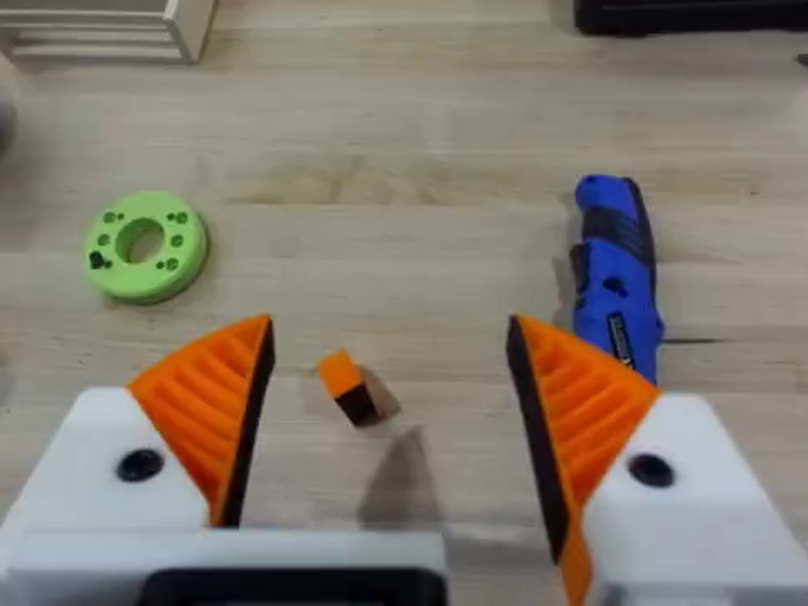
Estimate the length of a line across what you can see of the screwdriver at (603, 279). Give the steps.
Actual size ≈ 5.0 cm
Edges: (574, 279), (655, 279)
Apparent size = 655 - 574 = 81 px
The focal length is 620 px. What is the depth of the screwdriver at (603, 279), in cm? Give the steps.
Depth = focal length * actual size / apparent size = 620 * 5.0 / 81 = 38.3 cm
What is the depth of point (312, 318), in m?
0.443
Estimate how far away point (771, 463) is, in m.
0.379
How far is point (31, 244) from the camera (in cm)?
48.8
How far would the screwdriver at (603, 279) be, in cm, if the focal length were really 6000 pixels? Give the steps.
Depth = focal length * actual size / apparent size = 6000 * 5.0 / 81 = 370.4 cm
